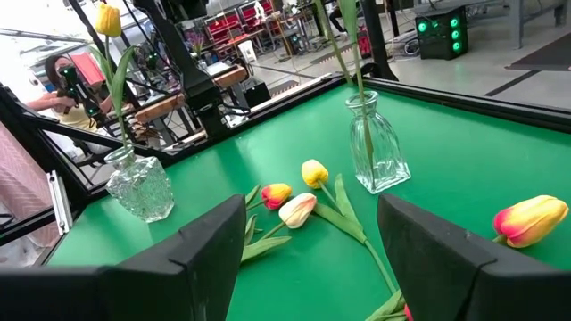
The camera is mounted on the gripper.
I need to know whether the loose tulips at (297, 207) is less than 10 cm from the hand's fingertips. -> No
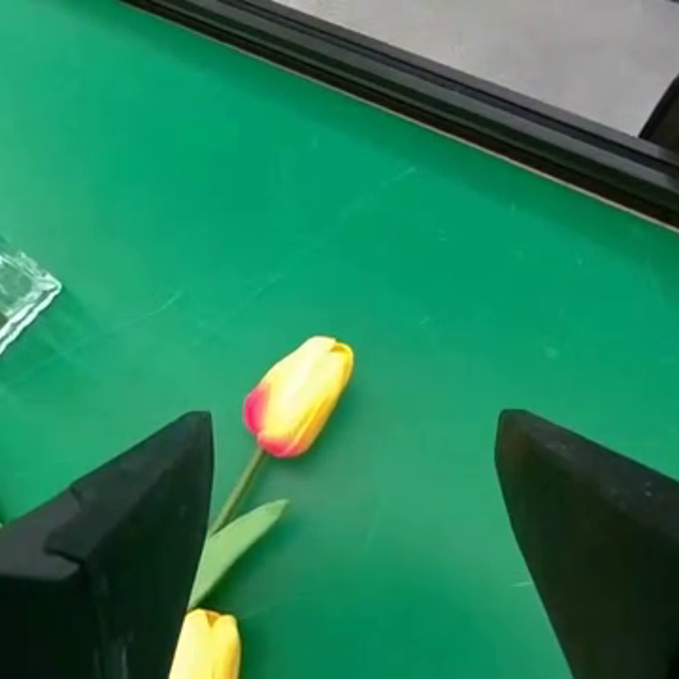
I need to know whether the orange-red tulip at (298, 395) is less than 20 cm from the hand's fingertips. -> Yes
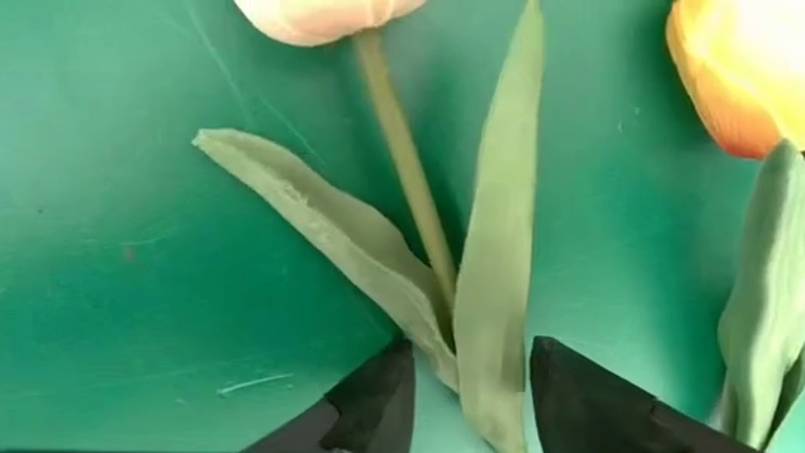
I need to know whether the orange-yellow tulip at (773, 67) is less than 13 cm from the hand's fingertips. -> Yes
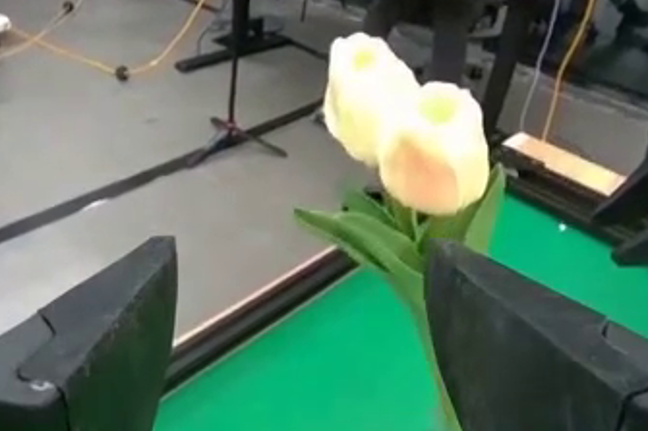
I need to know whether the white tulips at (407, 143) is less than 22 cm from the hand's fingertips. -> Yes
